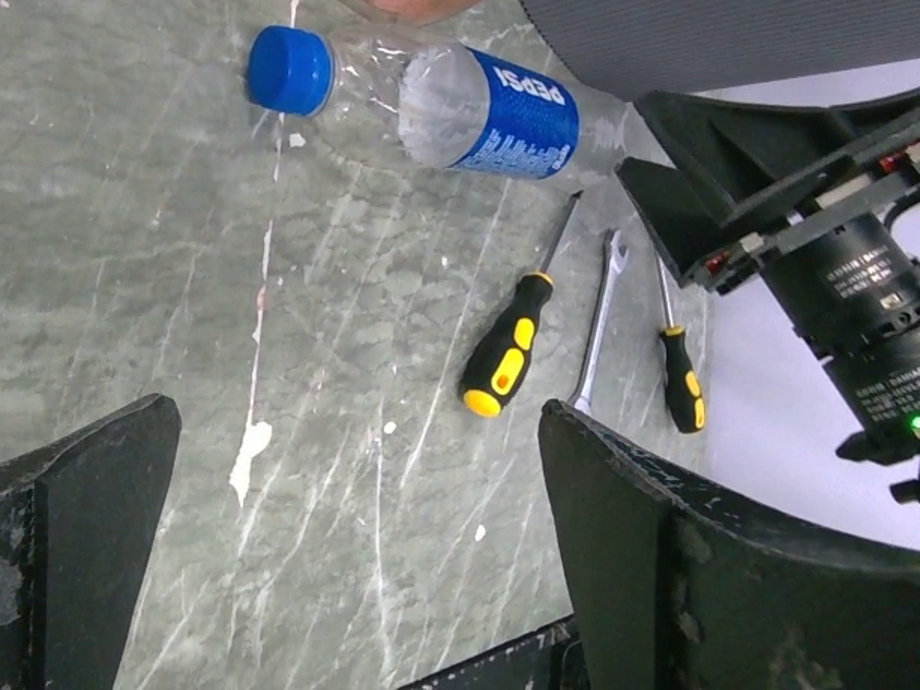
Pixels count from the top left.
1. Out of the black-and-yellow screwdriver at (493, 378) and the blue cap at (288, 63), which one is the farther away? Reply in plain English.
The black-and-yellow screwdriver, it's more distant.
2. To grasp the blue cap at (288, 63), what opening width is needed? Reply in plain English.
I'd say 32 mm.
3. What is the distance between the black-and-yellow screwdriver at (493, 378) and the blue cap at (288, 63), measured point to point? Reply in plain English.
189 mm or so.
